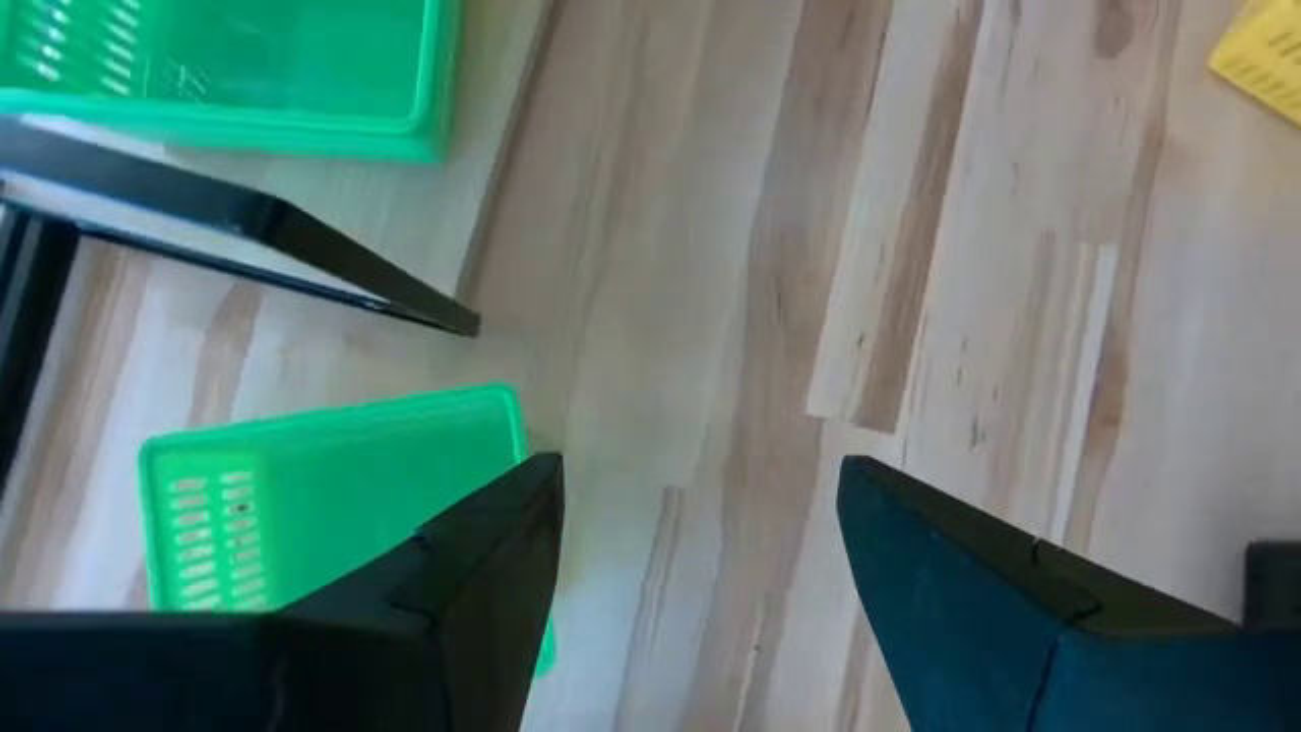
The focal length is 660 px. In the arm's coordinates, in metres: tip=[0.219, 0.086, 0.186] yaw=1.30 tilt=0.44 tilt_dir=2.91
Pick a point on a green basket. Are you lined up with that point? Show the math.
Green basket: pixel (287, 497)
Spot straight below the gripper: (686, 453)
Gap right in the picture: about -0.188 m
Gap up in the picture: about -0.020 m
Picture right, in the arm's axes = (cos(yaw), sin(yaw)) = (cos(1.30), sin(1.30)) = (0.267, 0.964)
Picture up, in the arm's axes = (-sin(yaw), cos(yaw)) = (-0.964, 0.267)
Move = gap right * picture right + gap up * picture up = -0.188 * (0.267, 0.964) + (-0.020) * (-0.964, 0.267) = (-0.031, -0.187) m
Target = tip + move = (0.219, 0.086) + (-0.031, -0.187) = (0.188, -0.101) m
Distance to move = sqrt((-0.031)^2 + (-0.187)^2) = 0.190 m
Lined up (within 0.02 m)? 0.190 >= 0.02, so no
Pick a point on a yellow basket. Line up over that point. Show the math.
Yellow basket: pixel (1257, 51)
Spot straight below the gripper: (686, 453)
Gap right in the picture: about 0.256 m
Gap up in the picture: about 0.180 m
Picture right, in the arm's axes = (cos(yaw), sin(yaw)) = (cos(1.30), sin(1.30)) = (0.267, 0.964)
Picture up, in the arm's axes = (-sin(yaw), cos(yaw)) = (-0.964, 0.267)
Move = gap right * picture right + gap up * picture up = 0.256 * (0.267, 0.964) + 0.180 * (-0.964, 0.267) = (-0.105, 0.295) m
Target = tip + move = (0.219, 0.086) + (-0.105, 0.295) = (0.114, 0.381) m
Distance to move = sqrt((-0.105)^2 + 0.295^2) = 0.313 m
Lined up to begin with (within 0.02 m)? 0.313 >= 0.02, so no
